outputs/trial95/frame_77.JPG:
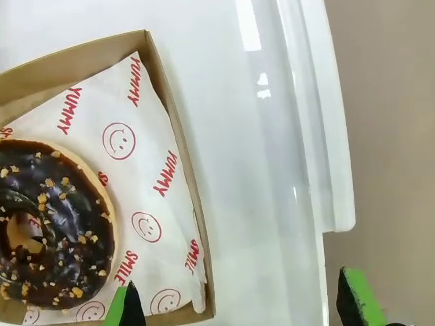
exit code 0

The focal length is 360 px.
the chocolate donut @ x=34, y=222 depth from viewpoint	6.6 in.
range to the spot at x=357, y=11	6.1 in.
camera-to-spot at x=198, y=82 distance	6.4 in.
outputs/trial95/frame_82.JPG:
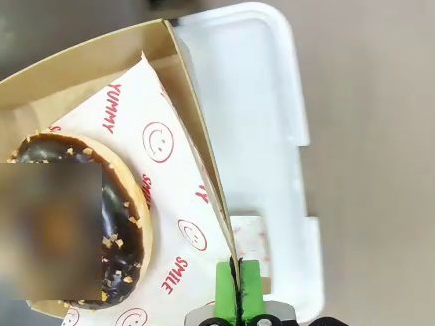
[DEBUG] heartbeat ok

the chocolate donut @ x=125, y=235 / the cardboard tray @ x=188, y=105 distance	2.6 in.
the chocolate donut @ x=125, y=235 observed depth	6.0 in.
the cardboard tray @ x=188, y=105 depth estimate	6.7 in.
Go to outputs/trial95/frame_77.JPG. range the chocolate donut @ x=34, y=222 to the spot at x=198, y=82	4.2 in.
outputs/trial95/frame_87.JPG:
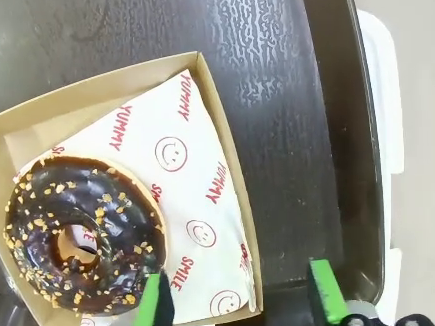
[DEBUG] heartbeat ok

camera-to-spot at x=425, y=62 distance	14.2 in.
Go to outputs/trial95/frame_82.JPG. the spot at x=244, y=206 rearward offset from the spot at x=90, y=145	13.8 in.
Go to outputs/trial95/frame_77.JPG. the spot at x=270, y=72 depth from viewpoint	6.2 in.
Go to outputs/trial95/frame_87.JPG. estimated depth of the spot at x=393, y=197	16.0 in.
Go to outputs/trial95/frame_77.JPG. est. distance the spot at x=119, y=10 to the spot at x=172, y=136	2.6 in.
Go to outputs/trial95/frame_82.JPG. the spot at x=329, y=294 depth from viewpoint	20.4 in.
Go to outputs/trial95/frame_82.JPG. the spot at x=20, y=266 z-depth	6.5 in.
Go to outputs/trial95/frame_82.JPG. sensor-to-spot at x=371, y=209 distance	18.4 in.
